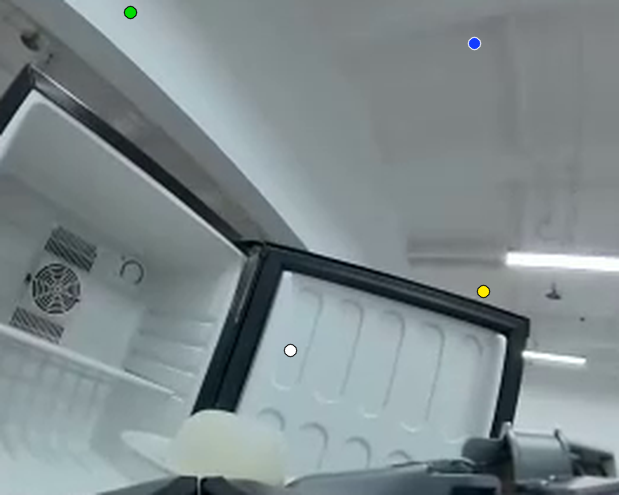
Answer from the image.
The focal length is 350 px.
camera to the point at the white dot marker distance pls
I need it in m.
0.5 metres
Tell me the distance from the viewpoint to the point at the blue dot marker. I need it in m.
2.5 metres
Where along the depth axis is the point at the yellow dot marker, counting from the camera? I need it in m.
5.1 metres
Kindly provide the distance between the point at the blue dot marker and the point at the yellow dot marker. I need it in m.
3.5 metres
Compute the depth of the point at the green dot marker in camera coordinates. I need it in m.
1.3 metres
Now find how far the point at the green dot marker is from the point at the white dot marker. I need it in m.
1.6 metres
